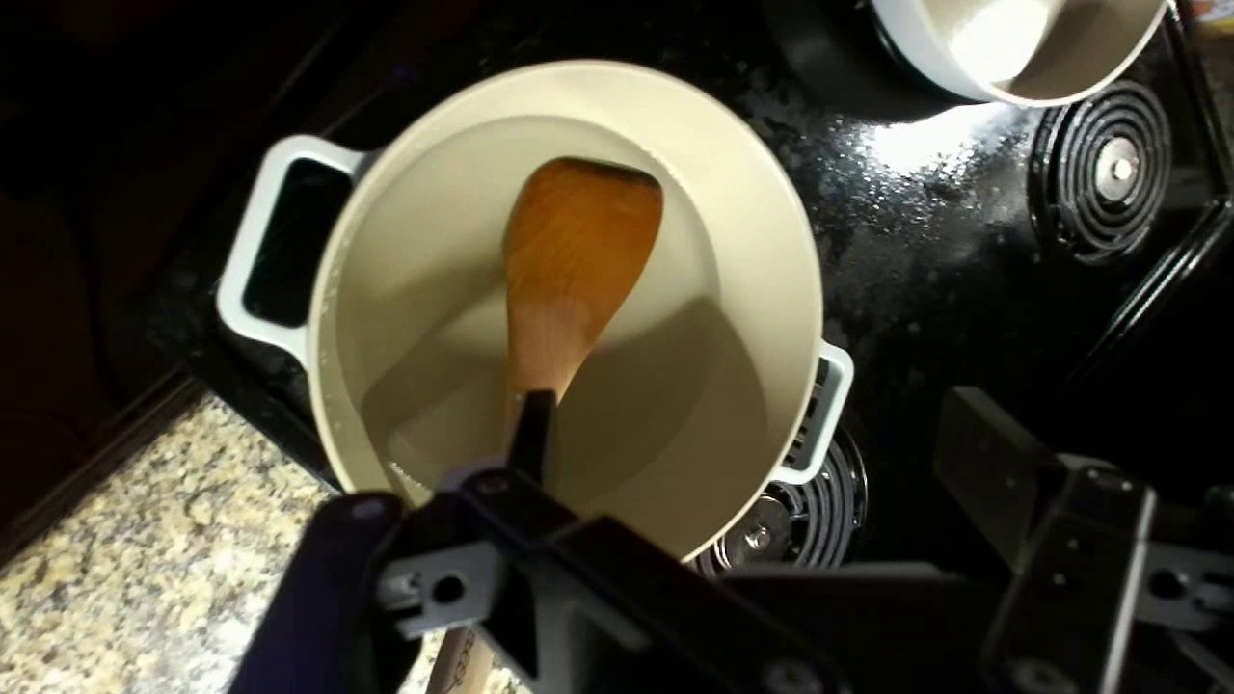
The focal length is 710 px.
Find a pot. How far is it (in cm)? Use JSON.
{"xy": [1017, 51], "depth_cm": 53.7}
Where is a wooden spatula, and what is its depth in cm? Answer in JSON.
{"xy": [589, 208], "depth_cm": 39.8}
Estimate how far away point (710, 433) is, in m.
0.414
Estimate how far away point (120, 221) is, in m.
1.086
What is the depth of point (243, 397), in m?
0.364
